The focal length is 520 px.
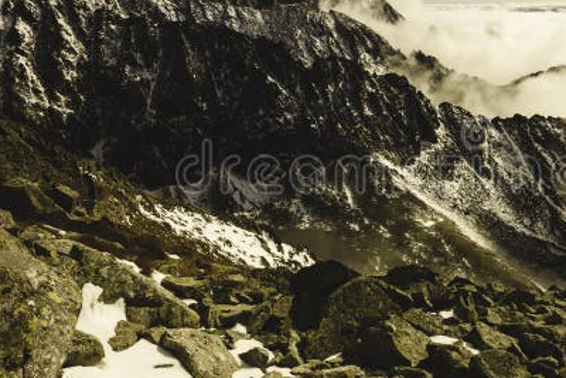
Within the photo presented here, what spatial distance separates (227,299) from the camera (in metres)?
24.6

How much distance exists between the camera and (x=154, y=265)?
31526 millimetres

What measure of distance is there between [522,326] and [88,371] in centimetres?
1947

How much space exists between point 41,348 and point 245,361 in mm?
7408

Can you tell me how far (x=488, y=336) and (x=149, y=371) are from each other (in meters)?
13.3

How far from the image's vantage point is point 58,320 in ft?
39.7

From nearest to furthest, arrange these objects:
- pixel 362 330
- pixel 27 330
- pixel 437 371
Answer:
pixel 27 330 < pixel 437 371 < pixel 362 330

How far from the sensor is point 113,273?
20018mm

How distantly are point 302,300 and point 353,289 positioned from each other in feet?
8.46

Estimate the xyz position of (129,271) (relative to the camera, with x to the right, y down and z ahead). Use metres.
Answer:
(-5.21, 2.89, 20.58)

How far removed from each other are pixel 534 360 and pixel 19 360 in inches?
708

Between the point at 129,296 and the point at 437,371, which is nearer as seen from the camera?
the point at 437,371

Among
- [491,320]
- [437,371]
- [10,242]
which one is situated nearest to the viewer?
[10,242]

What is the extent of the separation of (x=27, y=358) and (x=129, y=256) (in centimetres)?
1940

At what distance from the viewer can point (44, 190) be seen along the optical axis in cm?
4550

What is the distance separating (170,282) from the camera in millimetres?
24804

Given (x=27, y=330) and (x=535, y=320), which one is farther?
(x=535, y=320)

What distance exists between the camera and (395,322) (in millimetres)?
18136

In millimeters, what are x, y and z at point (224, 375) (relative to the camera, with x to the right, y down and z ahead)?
(-1436, 5182, 15641)

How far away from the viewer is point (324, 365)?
17315 mm

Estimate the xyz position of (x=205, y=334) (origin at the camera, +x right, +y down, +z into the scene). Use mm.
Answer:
(-2203, 4568, 17739)

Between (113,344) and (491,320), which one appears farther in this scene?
(491,320)

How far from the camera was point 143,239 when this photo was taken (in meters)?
40.6
